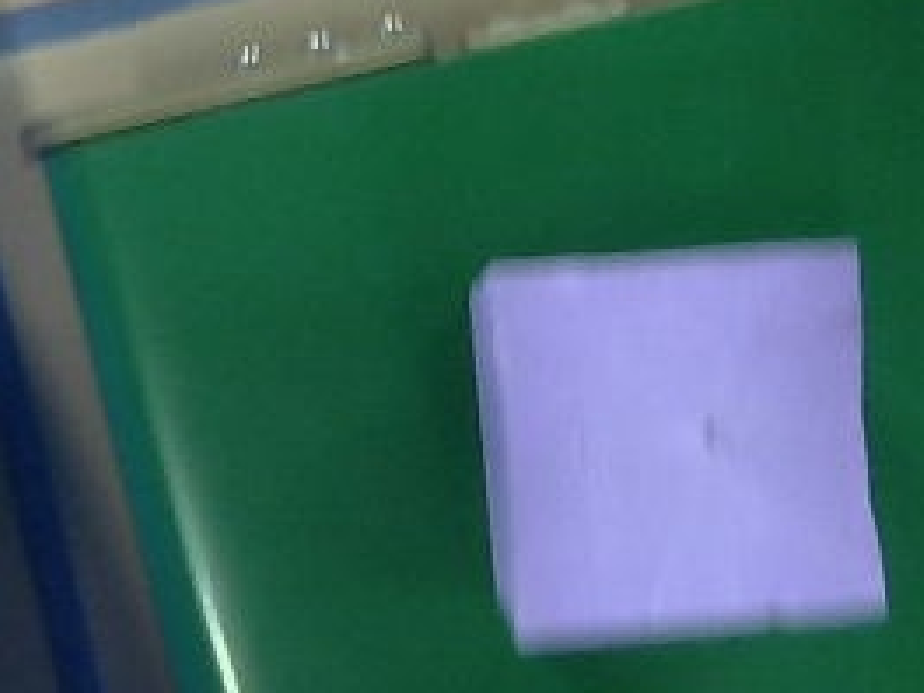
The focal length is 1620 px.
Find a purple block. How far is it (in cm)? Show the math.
Position in the image: (673, 393)
Edges: (662, 254), (693, 634)
Size in the image = sqrt((693 - 662)^2 + (634 - 254)^2) = 381 px
Real size ≈ 6.9 cm
Distance from the camera = focal length * real size / size in the image = 1620 * 6.9 / 381 = 29.3 cm
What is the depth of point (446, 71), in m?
0.305
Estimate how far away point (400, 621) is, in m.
0.309
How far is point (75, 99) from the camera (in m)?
0.372
